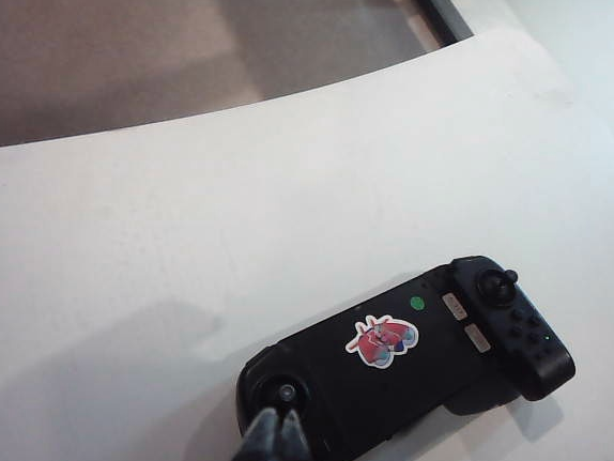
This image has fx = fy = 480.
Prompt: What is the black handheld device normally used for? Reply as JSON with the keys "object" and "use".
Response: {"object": "black handheld controller", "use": "controlling a game or a machine by hand"}

Prompt: Quick check: how far is pixel 539,82 from the joystick seen at 287,392?
Response: 46.1cm.

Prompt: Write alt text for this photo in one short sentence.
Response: A black handheld controller with a colourful sticker lies on a white surface.

Prompt: Please tell me the depth of the joystick seen at 287,392 as seen from the camera.
Response: 27.5cm.

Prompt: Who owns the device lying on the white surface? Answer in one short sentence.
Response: I can't tell from the photo who owns it.

